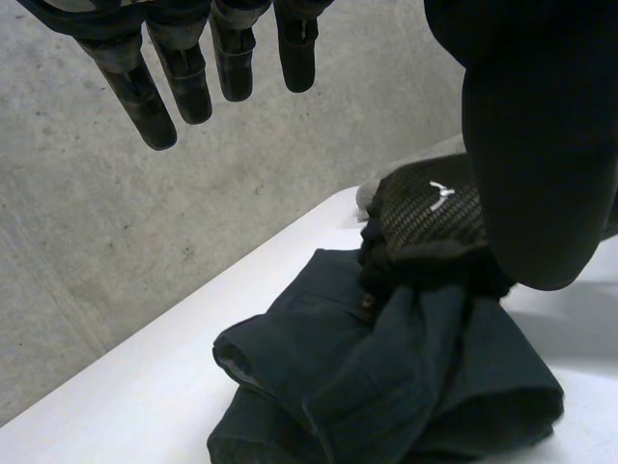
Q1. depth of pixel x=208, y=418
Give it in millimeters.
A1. Pixel x=208, y=418 sits about 353 mm away.

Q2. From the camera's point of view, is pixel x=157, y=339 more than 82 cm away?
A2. No

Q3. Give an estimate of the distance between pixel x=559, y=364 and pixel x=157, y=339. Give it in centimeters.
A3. They're about 52.6 cm apart.

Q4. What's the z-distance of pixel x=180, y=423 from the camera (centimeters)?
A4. 36.3 cm or so.

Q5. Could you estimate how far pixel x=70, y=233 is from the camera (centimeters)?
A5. Estimated at 60.4 cm.

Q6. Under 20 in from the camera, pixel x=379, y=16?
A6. No

